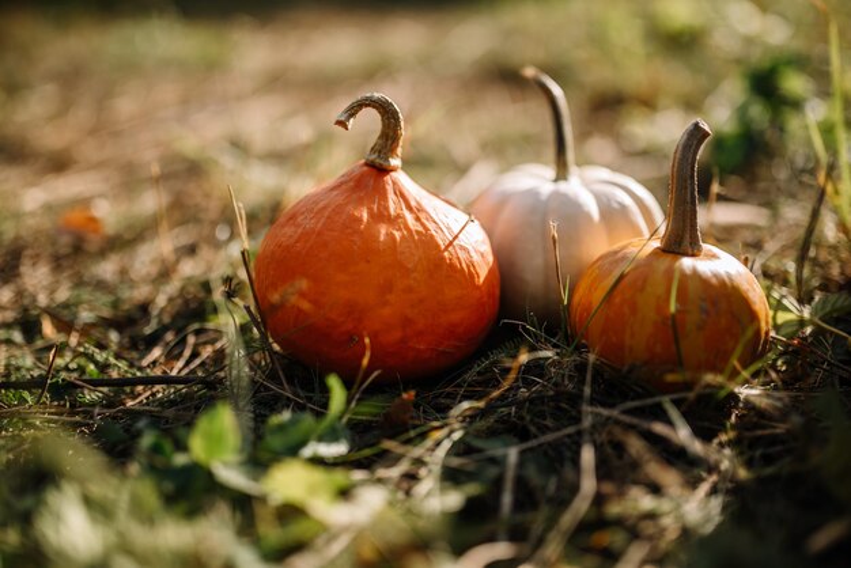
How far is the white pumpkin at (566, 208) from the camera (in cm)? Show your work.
Edges: (522, 69), (659, 229)
Actual size ≈ 12.8 cm
Size in pixels = √((659 - 522)² + (229 - 69)²) = 211 px
Focal length ≈ 940 px
Depth = focal length × actual size / size in pixels = 940 × 12.8 / 211 = 57.0 cm
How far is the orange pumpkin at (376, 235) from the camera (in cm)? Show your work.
Edges: (378, 93), (378, 378)
Actual size ≈ 15.6 cm
Size in pixels = 378 - 93 = 285 px
Depth = focal length × actual size / size in pixels = 940 × 15.6 / 285 = 51.5 cm
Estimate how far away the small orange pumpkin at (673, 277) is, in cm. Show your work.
Edges: (697, 119), (697, 381)
Actual size ≈ 13.6 cm
Size in pixels = 381 - 119 = 262 px
Depth = focal length × actual size / size in pixels = 940 × 13.6 / 262 = 48.8 cm
